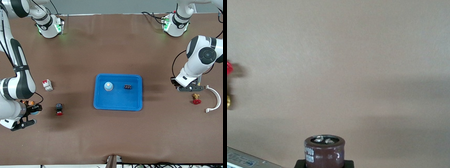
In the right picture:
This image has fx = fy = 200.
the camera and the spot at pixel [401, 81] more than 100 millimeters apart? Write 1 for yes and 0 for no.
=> 1
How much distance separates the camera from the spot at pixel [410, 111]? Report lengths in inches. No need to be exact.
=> Around 12 inches.
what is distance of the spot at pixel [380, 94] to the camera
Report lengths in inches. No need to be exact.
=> It's about 12 inches away.
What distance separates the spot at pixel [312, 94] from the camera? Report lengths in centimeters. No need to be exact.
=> About 31 centimeters.
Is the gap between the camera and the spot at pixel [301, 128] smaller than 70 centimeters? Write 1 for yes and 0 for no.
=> 1
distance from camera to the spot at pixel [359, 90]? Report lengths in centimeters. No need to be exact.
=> Close to 30 centimeters.
